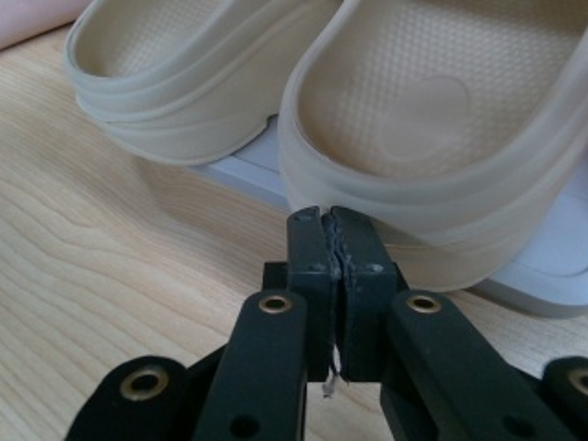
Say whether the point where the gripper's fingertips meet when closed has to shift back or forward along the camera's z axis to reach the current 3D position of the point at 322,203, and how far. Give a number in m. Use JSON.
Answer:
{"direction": "back", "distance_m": 0.018}

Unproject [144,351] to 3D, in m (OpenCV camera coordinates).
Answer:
(-0.059, 0.052, 0.156)

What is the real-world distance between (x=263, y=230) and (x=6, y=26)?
26.9 cm

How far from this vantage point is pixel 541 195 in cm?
10.2

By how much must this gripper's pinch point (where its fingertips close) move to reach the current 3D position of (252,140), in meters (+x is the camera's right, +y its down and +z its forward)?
(-0.028, -0.043, 0.072)

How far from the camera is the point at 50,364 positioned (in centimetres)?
16.2

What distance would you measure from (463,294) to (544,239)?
0.105 feet

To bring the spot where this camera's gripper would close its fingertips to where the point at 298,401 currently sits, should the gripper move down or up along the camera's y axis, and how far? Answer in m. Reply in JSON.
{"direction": "down", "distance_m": 0.017}

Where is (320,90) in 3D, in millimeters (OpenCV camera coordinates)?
(8, -40, 124)

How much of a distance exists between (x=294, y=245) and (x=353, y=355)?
0.02 m

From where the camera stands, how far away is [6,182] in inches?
8.79

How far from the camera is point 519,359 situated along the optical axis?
0.13m

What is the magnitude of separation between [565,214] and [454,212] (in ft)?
0.22

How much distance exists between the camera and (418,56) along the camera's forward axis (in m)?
0.14

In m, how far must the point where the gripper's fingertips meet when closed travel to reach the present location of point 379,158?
0.04

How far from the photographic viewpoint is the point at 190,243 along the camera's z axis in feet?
0.58

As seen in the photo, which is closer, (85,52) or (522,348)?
(522,348)

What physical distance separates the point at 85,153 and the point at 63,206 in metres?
0.04

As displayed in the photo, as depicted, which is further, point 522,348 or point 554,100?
point 522,348

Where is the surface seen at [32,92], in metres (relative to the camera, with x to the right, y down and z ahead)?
(-0.174, -0.085, 0.263)

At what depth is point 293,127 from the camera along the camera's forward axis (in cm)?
10.9

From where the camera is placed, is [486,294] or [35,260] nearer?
[486,294]

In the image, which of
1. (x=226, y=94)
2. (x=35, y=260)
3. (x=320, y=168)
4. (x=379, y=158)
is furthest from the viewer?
(x=35, y=260)

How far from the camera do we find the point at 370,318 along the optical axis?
0.07m

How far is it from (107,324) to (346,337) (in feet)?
0.42

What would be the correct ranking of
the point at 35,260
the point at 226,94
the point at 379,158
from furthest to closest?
the point at 35,260, the point at 226,94, the point at 379,158

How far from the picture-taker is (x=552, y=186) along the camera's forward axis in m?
0.10
